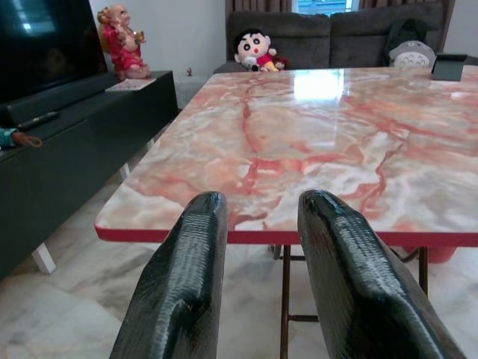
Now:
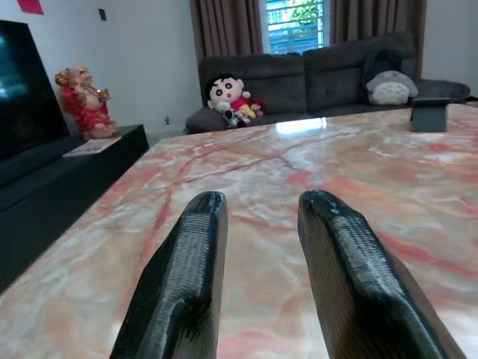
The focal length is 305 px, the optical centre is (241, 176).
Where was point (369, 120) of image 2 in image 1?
[394, 71]
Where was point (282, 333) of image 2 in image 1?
[349, 158]
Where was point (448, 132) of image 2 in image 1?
[462, 81]
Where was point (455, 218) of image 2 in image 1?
[460, 121]
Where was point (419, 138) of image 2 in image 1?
[438, 83]
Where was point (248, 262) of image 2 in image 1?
[318, 134]
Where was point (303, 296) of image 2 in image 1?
[359, 147]
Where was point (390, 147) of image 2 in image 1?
[414, 87]
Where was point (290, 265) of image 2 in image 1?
[347, 136]
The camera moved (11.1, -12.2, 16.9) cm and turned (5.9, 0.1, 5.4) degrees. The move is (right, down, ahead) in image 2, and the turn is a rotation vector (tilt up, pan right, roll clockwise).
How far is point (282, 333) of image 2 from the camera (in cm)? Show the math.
Same point in image 1: (349, 158)
Lens distortion: small
Corrected for the turn = (349, 158) rotated by (-5.9, -0.1, -5.4) degrees = (347, 179)
Disparity in y = 179 − 333 = -154 px
Pixels from centre = 179 − 176 = 3 px
Depth = (focal length × move down − pixels from centre × move ahead) / disparity = (305 × (-12.2) − 3 × 16.9) / (-154) = (-3721 − 50.7) / (-154) = -3771.7 / (-154) = 24.5 cm
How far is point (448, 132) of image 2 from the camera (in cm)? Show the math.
Same point in image 1: (462, 81)
Lens distortion: small
Corrected for the turn = (462, 81) rotated by (-5.9, -0.1, -5.4) degrees = (447, 95)
Disparity in y = 95 − 132 = -37 px
Pixels from centre = 95 − 176 = -81 px
Depth = (focal length × move down − pixels from centre × move ahead) / disparity = (305 × (-12.2) − (-81) × 16.9) / (-37) = (-3721 − (-1368.9)) / (-37) = -2352.1 / (-37) = 63.6 cm
